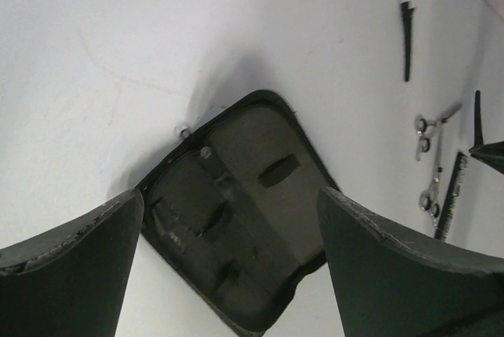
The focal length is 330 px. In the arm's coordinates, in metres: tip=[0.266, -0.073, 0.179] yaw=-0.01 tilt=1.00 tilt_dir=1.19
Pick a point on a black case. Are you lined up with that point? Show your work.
Black case: pixel (231, 226)
Where the gripper would land if lowered straight down: (138, 181)
Offset right in the picture ≈ 0.092 m
Offset up in the picture ≈ -0.048 m
Picture right, in the arm's axes = (cos(yaw), sin(yaw)) = (cos(-0.01), sin(-0.01)) = (1.000, -0.010)
Picture up, in the arm's axes = (-sin(yaw), cos(yaw)) = (0.010, 1.000)
Move = offset right × picture right + offset up × picture up = 0.092 × (1.000, -0.010) + (-0.048) × (0.010, 1.000) = (0.092, -0.049) m
New position = tip + move = (0.266, -0.073) + (0.092, -0.049) = (0.358, -0.122) m
Distance to move = √(0.092² + (-0.049)²) = 0.104 m
Lined up (within 0.02 m)? 0.104 ≥ 0.02, so no
